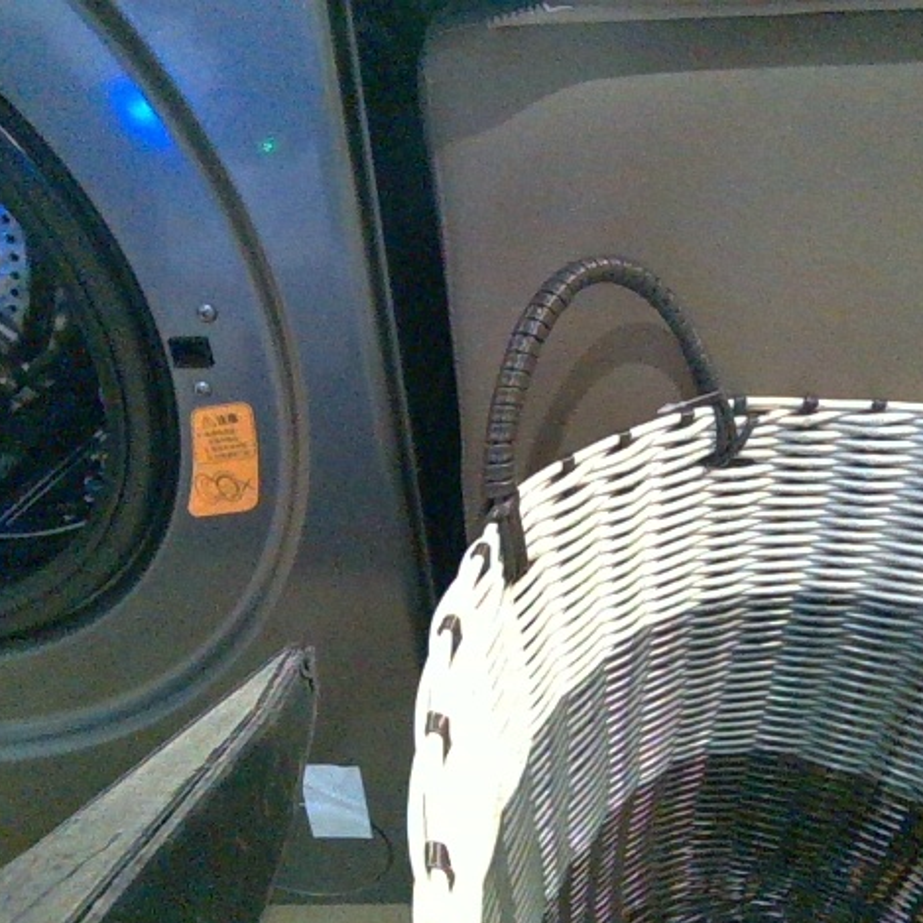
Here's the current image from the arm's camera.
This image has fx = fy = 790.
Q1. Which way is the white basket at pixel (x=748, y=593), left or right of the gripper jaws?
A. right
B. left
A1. A. right

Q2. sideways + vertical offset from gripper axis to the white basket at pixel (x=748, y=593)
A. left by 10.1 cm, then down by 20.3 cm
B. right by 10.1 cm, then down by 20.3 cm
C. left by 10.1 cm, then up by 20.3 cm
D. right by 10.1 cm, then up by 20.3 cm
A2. B. right by 10.1 cm, then down by 20.3 cm

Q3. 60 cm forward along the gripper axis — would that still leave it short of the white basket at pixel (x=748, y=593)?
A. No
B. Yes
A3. A. No

